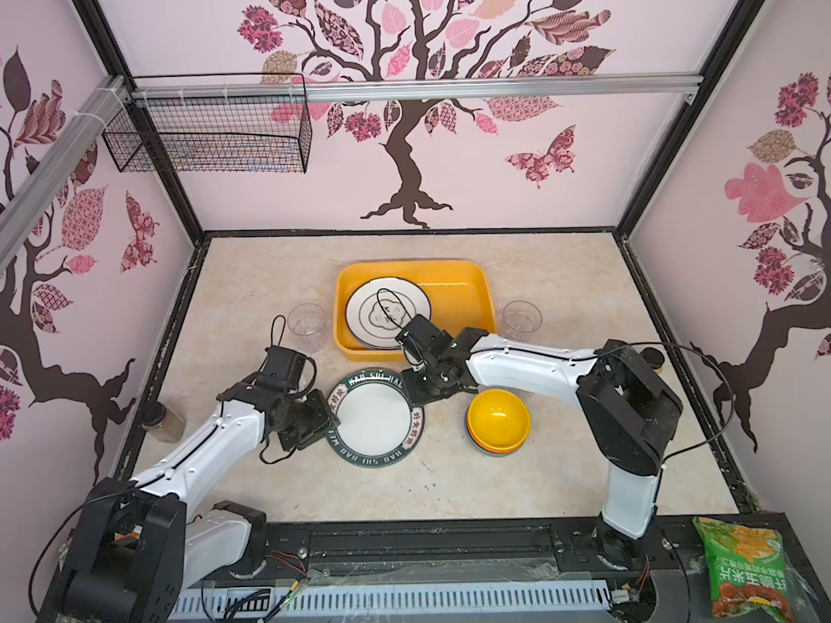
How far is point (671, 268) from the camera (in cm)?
114.1
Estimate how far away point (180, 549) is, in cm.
44.4
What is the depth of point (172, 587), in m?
0.443
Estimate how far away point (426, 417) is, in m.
0.898
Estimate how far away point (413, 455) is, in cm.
86.0
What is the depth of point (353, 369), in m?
0.970
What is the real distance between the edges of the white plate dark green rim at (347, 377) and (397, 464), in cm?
19.8
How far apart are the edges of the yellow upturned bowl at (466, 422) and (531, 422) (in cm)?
12.0
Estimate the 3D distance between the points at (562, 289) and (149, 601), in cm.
98.9
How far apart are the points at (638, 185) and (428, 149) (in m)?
0.556
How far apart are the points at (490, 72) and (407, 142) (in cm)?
24.3
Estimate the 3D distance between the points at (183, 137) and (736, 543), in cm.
147.4
